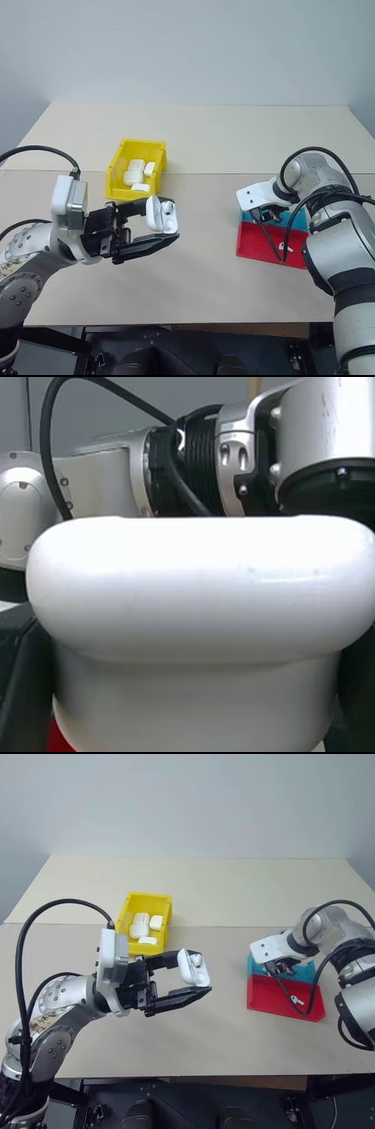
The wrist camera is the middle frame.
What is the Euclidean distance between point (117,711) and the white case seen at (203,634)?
2.4 cm
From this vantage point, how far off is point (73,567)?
7.3 cm
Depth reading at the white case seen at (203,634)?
7.5 cm
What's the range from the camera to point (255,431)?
27.4 cm
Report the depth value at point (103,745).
9.1 cm
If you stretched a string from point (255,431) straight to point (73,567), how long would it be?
21.7 cm
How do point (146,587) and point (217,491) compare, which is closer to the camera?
point (146,587)
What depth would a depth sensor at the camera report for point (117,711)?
8.8 cm
